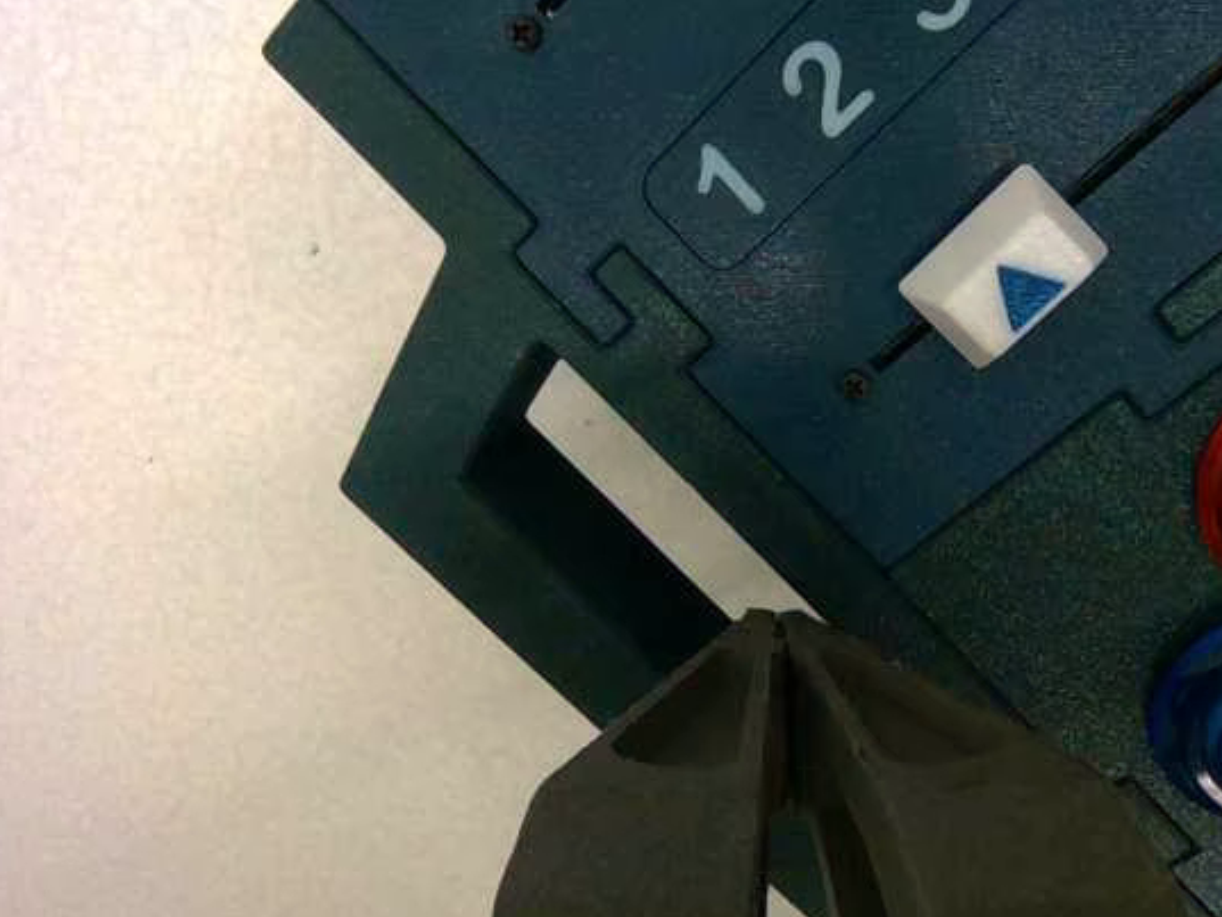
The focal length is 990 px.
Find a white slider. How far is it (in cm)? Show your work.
Position in the image: (1004, 265)
Edges: (938, 331), (1070, 206)
Apparent size = sqrt((1070 - 938)^2 + (331 - 206)^2) = 182 px
True size: about 1.8 cm
Depth = focal length * true size / apparent size = 990 * 1.8 / 182 = 9.8 cm
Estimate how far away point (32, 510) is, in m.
0.244
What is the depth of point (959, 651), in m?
0.131
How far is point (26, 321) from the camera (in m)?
0.226
